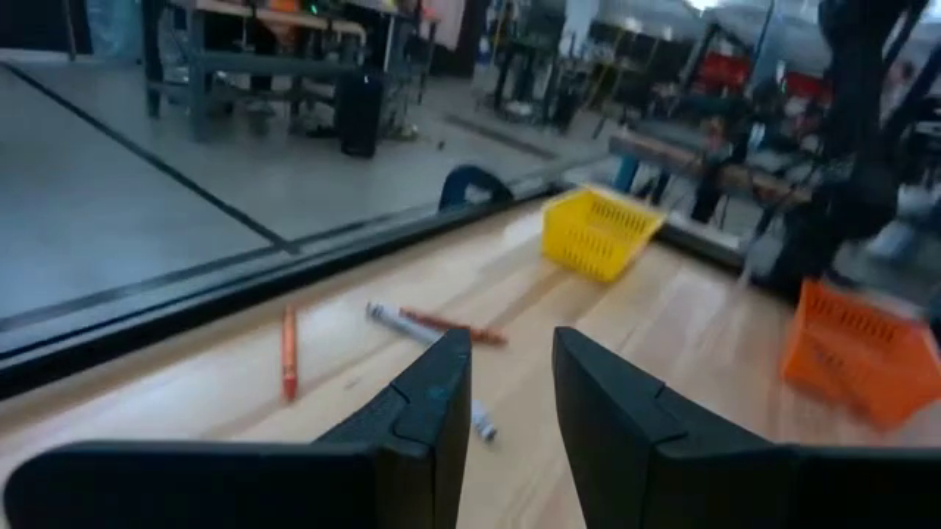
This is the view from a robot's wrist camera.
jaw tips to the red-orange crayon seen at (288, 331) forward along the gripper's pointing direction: 20.2 centimetres
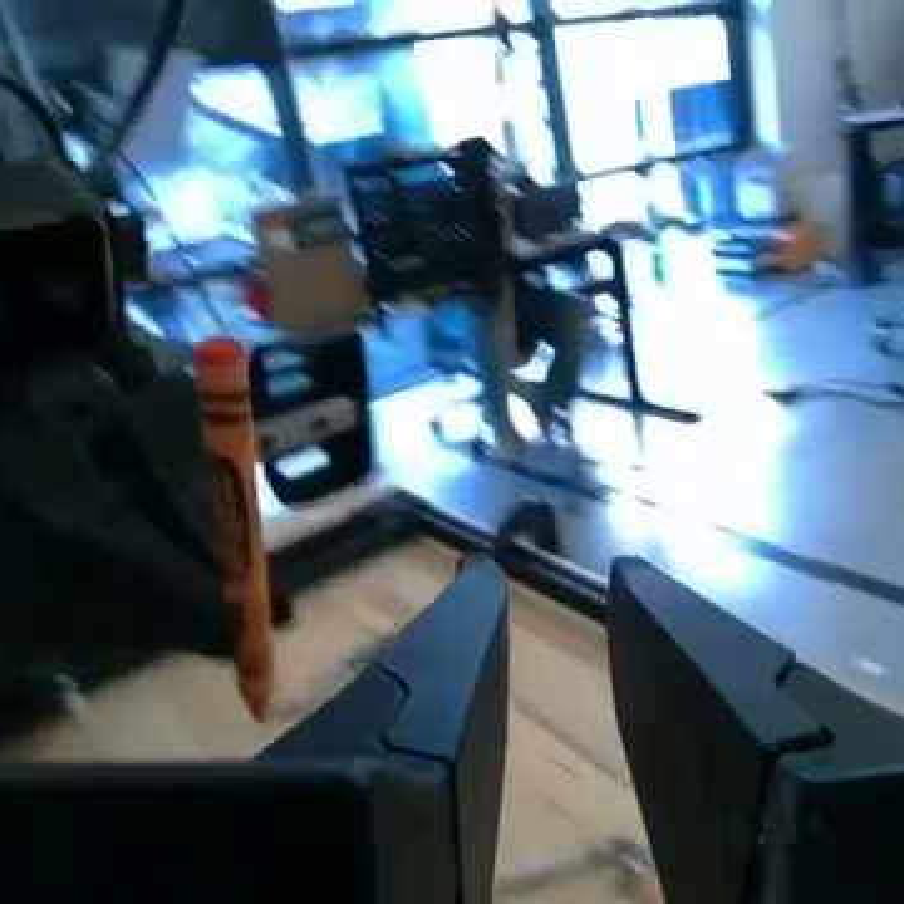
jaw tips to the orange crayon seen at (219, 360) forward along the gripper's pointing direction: 4.6 centimetres
